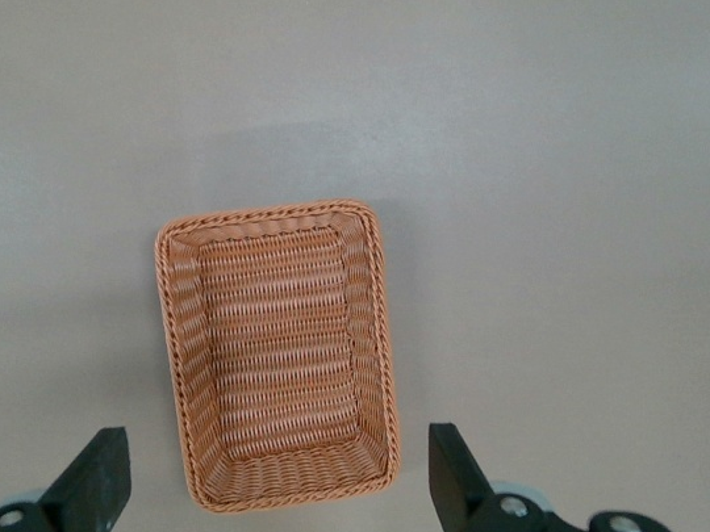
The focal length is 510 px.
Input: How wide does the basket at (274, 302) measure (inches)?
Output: 9.4 inches
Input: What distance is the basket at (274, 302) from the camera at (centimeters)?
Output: 61.2 centimeters
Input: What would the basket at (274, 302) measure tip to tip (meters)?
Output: 0.336 meters
